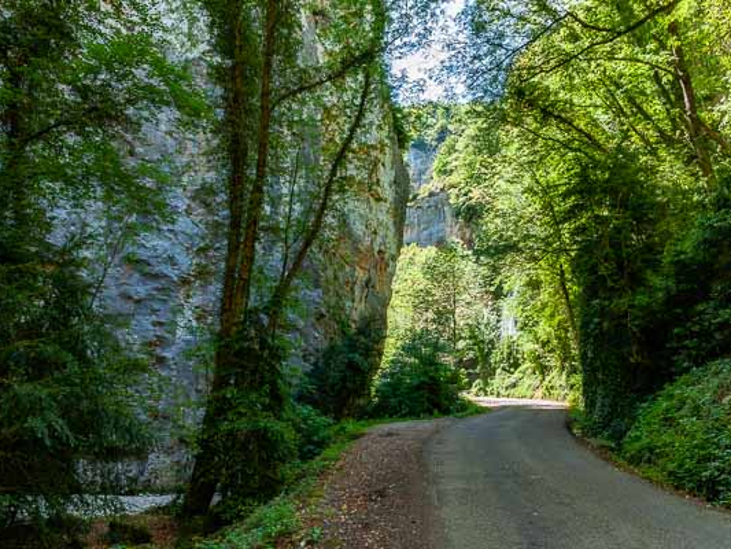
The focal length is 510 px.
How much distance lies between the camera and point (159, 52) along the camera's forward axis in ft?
28.0

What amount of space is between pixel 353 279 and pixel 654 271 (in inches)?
432

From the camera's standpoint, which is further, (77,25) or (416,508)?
(77,25)

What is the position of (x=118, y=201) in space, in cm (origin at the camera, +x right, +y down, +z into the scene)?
(-387, -115, 810)

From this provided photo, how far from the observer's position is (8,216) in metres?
6.08

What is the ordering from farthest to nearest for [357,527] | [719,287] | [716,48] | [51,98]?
[716,48] → [719,287] → [51,98] → [357,527]

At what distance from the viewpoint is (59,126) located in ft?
25.6

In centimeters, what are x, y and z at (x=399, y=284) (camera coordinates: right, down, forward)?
(388, 116, 5680)

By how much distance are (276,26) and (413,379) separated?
1428 cm

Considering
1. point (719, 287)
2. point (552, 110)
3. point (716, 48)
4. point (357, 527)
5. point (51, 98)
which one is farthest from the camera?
point (552, 110)

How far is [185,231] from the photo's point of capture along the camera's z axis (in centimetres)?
1444

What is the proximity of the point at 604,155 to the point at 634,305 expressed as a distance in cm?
419

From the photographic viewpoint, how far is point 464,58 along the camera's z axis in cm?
976

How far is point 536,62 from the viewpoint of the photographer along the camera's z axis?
1193 centimetres

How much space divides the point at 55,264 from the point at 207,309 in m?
8.30

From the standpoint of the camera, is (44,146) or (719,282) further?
(719,282)

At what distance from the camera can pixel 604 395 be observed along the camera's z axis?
42.0 ft

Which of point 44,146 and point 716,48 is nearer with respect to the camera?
point 44,146

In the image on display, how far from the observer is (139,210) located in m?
8.85

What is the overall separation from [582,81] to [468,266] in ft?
118

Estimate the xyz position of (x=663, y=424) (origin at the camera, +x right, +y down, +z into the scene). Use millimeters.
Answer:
(5546, 2799, 9238)

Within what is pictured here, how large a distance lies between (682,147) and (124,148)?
15.0 metres

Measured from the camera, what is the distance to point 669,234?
12.1 metres
